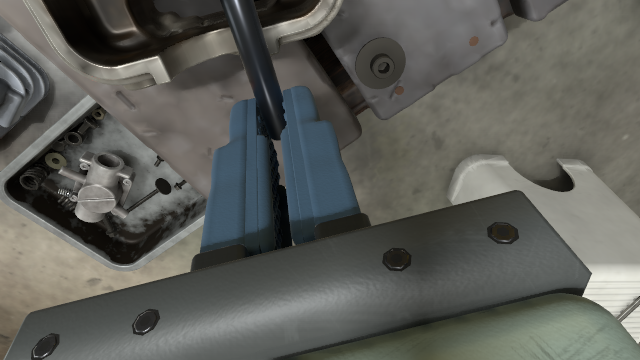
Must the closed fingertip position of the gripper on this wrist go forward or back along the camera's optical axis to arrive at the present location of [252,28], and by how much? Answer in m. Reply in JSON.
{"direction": "back", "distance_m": 0.033}

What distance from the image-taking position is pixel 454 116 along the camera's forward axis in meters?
0.458

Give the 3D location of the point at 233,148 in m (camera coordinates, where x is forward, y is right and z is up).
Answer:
(0.116, -0.027, 0.010)

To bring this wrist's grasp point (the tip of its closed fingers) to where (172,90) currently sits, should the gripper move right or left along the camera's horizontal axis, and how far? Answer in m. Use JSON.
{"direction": "left", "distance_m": 0.066}

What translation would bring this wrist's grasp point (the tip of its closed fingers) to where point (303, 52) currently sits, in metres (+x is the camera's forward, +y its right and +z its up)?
(0.057, 0.007, 0.048)

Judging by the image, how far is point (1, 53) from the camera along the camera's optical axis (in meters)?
0.340

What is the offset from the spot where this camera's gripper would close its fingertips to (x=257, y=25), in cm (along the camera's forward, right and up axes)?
(-3.1, -0.4, 2.7)

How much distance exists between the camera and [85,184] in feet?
1.305

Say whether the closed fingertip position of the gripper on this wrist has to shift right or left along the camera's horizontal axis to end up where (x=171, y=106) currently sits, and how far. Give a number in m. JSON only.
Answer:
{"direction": "left", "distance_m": 0.069}

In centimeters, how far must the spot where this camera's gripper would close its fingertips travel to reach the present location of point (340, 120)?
8.9

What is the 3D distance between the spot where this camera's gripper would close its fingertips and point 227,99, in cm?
8.0

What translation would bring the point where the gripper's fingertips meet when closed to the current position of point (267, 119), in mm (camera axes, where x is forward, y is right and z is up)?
(-11, -3, 0)

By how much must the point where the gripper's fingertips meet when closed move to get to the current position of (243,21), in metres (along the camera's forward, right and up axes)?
(-0.035, -0.007, 0.026)

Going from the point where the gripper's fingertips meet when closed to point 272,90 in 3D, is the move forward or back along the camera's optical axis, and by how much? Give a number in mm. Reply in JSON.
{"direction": "back", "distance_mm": 19}

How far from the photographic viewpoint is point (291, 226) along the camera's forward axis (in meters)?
0.089

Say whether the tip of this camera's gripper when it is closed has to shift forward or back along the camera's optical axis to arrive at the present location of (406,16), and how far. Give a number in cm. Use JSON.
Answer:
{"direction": "forward", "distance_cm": 5.3}

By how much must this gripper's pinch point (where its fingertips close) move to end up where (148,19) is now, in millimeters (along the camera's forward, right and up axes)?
(21, -62, 51)

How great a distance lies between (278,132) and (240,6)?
0.046m
